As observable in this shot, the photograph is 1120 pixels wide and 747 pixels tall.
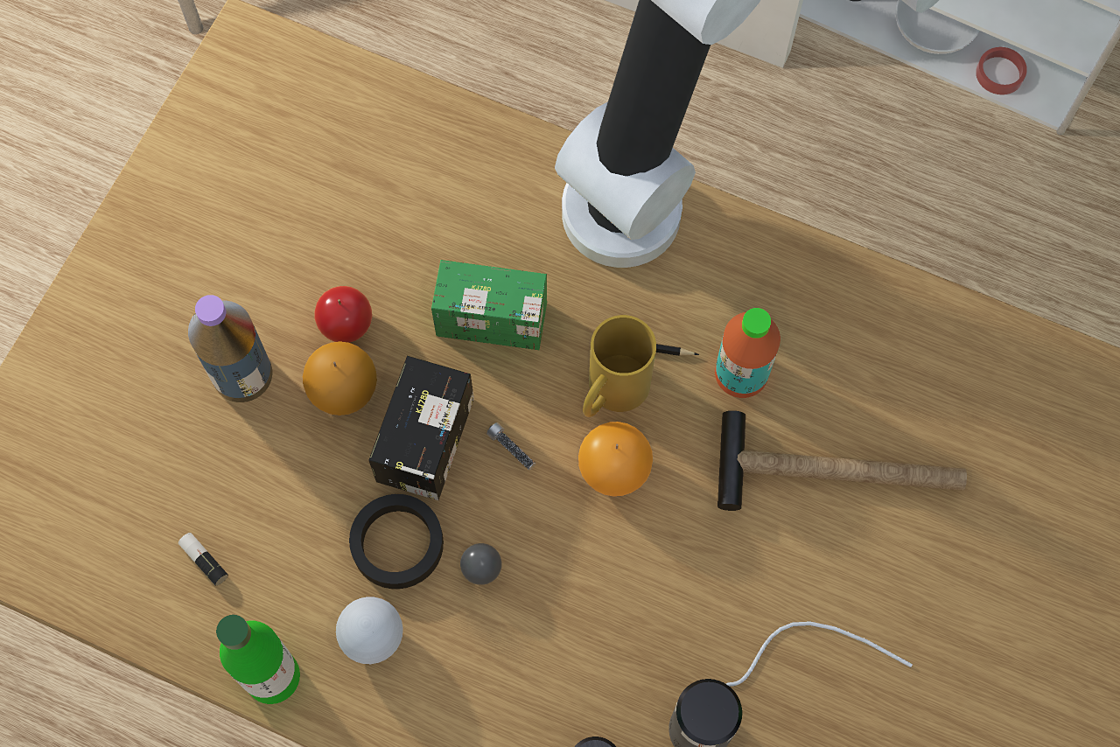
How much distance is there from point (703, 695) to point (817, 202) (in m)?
1.57

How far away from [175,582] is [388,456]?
27.8 centimetres

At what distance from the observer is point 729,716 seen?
5.254 ft

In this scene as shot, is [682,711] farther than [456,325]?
No

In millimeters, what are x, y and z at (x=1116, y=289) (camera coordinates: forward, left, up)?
(2940, -1015, 153)

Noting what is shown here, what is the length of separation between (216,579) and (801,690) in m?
0.65

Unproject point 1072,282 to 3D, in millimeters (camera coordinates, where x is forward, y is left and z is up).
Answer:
(2945, -937, 166)

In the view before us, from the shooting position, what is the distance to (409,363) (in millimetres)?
1782

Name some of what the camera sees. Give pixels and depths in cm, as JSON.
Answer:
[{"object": "hammer", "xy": [815, 467], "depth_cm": 179.8}]

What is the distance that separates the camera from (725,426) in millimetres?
1818

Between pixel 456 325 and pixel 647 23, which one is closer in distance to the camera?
pixel 647 23

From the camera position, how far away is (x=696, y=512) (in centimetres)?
180.5

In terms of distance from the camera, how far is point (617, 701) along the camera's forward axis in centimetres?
172.8

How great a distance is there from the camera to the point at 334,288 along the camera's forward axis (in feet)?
6.07

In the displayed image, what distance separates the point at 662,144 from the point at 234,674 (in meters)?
0.71

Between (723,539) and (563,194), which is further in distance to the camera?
(563,194)

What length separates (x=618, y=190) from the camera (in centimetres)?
178.4

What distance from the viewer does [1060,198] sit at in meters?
3.01
